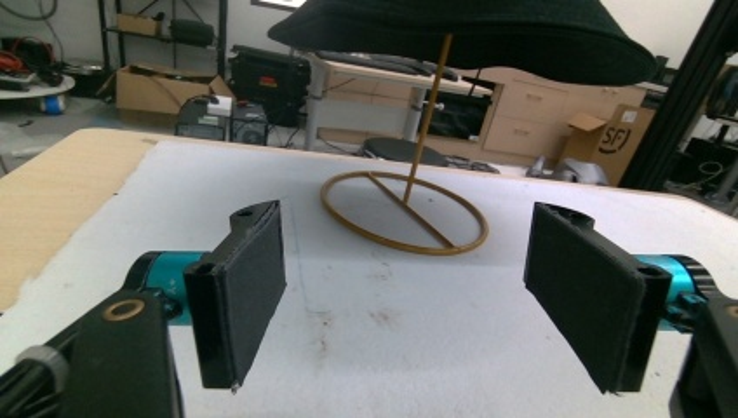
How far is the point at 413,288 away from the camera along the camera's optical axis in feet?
0.833

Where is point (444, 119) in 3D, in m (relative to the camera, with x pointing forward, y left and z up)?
(2.949, -0.588, 0.701)

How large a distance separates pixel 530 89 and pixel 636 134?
821 mm

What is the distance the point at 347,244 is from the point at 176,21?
3017mm

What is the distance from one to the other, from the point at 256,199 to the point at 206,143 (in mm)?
146

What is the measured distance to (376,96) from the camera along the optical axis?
2550 millimetres

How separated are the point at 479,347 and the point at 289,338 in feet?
0.350

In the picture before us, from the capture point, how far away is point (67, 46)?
2604 mm

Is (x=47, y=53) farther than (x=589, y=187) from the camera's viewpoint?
Yes

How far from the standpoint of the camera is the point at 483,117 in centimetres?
299.1

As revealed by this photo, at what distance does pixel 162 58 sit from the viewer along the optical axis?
9.277 ft

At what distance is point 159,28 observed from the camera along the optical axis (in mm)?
2611

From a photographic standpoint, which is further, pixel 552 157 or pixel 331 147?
pixel 552 157

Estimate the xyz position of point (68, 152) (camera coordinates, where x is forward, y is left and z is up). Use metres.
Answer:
(0.377, 0.303, 0.057)

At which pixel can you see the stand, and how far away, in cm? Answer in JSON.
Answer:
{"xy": [404, 209], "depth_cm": 36.1}

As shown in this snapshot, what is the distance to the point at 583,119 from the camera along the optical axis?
2.970 m

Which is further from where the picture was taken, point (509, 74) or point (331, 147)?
point (509, 74)

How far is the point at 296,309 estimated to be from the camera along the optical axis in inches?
8.46
